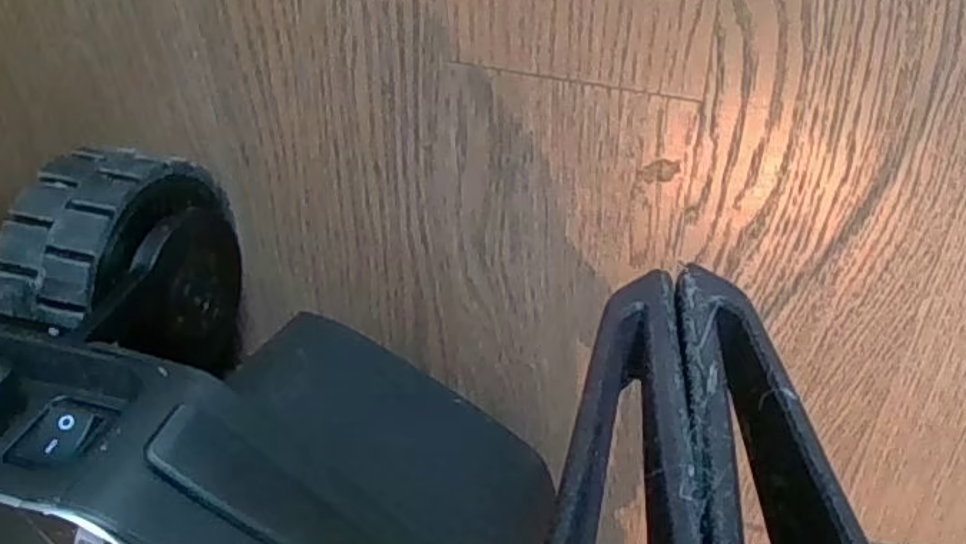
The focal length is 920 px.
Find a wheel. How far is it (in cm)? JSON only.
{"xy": [112, 206], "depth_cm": 42.9}
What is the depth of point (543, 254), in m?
0.495
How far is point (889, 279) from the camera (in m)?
0.453
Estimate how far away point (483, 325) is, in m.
0.539
